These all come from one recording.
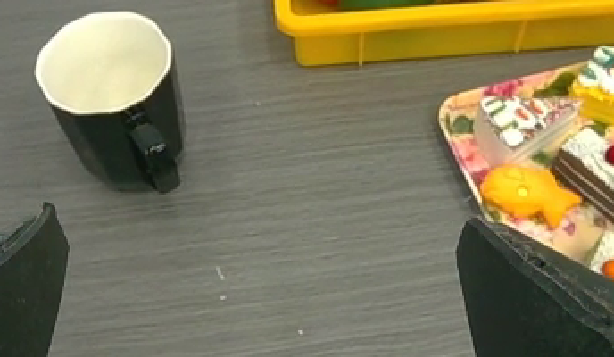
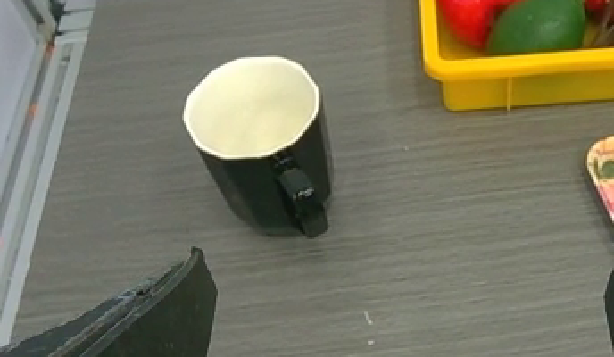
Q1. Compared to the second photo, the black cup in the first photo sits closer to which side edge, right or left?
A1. left

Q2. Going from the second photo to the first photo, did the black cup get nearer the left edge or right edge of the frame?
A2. left edge

